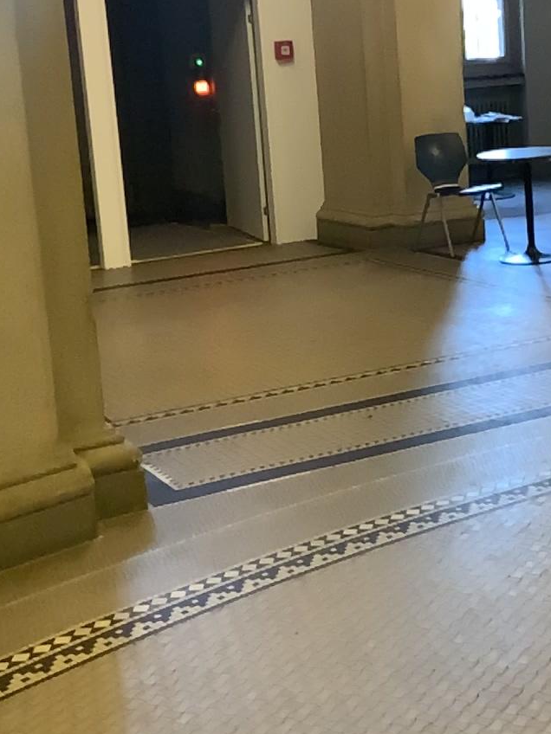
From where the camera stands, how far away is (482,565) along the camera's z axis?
13.2 ft

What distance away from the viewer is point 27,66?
427 cm

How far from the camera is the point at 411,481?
4.72 metres

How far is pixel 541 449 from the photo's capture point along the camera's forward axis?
4933mm

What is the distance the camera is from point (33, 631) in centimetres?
382

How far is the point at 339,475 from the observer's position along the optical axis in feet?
15.8

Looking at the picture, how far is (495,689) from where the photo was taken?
10.8ft

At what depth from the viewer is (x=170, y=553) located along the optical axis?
4302 millimetres
